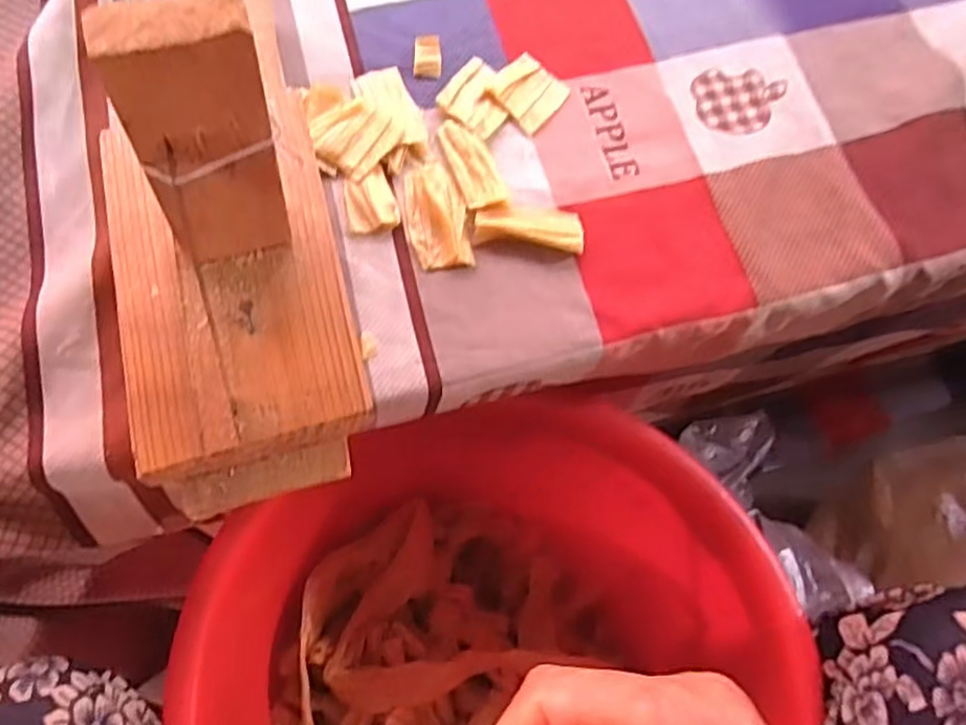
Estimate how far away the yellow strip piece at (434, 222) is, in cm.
33.7
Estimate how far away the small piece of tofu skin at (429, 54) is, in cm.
37.3
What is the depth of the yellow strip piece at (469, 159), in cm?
34.7
